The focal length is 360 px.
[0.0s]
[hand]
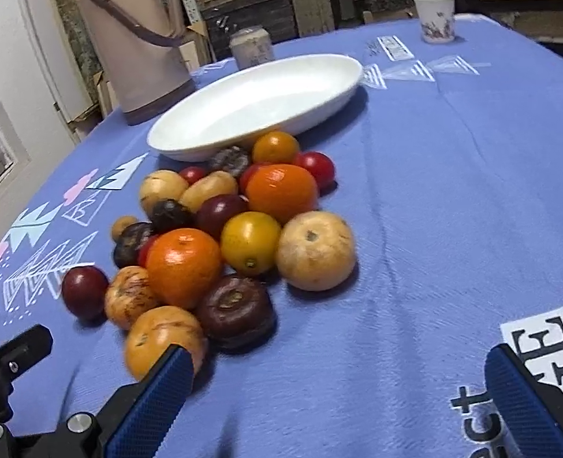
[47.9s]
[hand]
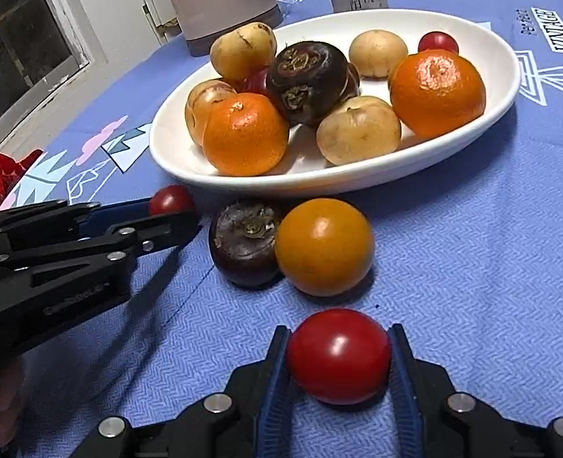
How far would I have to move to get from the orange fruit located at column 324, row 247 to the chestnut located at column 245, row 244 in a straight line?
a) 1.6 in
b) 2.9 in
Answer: a
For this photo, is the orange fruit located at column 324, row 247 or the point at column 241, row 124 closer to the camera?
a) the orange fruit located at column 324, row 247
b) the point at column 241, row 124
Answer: a
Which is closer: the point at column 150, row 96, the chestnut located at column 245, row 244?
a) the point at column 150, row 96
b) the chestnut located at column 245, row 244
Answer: b
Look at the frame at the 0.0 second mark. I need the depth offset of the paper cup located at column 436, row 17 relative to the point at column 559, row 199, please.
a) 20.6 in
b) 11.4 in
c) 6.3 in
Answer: b
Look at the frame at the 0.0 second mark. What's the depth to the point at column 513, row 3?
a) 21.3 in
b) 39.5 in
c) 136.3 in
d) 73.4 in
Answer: b
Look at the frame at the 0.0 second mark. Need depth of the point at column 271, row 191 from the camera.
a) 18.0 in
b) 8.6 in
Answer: b
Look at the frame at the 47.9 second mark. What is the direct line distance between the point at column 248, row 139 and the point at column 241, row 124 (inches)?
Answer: 0.3 in
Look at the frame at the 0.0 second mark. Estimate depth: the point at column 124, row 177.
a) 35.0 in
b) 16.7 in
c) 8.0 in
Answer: b
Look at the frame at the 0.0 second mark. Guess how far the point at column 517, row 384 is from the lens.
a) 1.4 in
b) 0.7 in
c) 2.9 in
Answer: c
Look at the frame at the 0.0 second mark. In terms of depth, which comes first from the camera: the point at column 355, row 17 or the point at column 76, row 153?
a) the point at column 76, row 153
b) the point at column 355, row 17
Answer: a
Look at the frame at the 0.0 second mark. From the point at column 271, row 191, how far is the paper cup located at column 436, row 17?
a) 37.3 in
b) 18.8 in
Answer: b
